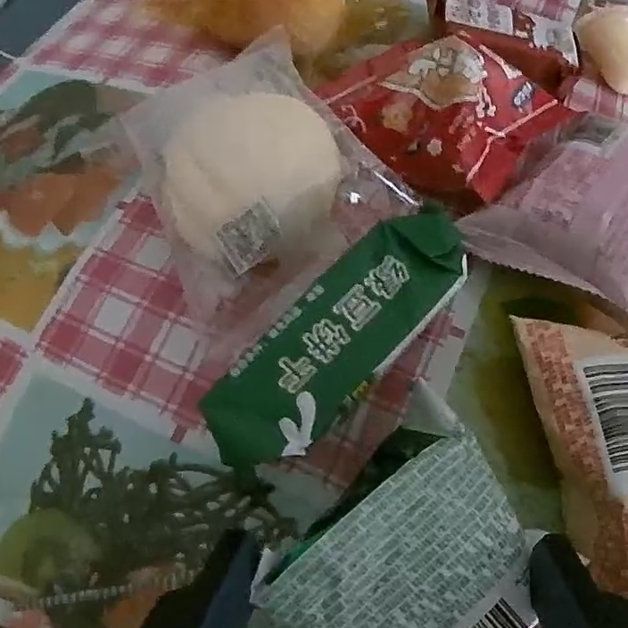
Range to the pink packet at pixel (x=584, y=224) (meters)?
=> about 0.153 metres
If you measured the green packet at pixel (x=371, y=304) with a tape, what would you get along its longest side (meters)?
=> about 0.078 metres
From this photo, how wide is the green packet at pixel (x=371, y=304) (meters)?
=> about 0.024 metres
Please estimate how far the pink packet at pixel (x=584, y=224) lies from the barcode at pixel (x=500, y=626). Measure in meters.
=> about 0.117 metres
